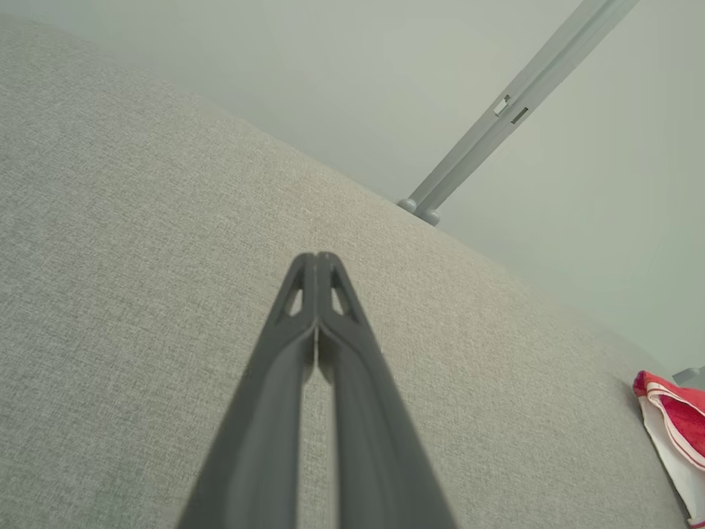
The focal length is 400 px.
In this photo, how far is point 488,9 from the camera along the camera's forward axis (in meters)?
0.588

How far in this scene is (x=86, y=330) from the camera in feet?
0.611

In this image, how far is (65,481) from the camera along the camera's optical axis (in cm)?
15.2

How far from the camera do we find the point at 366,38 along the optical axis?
608 mm

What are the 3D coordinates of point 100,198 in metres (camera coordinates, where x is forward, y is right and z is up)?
(0.235, -0.163, 0.042)

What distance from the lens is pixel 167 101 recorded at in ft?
1.135

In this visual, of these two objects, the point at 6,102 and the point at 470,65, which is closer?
the point at 6,102

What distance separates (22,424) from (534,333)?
451mm

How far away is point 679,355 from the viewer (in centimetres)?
112.3

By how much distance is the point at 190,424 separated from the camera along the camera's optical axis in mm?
192

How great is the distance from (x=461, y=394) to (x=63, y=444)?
0.264 metres

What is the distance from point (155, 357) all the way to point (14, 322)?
6.8 centimetres

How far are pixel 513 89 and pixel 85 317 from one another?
2.308 ft

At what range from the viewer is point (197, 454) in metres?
0.186

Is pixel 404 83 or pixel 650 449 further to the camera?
pixel 404 83

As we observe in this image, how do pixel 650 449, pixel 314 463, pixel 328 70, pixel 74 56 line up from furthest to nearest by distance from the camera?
pixel 328 70 → pixel 650 449 → pixel 74 56 → pixel 314 463

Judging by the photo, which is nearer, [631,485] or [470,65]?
[631,485]

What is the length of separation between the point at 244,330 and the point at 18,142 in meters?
0.195

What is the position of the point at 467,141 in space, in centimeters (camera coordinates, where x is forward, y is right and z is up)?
(72.5, 20.6, 22.2)

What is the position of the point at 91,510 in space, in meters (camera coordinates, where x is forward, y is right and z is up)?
(0.152, -0.108, -0.103)

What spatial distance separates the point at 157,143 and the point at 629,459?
51.8 centimetres

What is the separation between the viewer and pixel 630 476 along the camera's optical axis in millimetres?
387

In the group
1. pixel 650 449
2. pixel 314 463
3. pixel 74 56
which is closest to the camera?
pixel 314 463
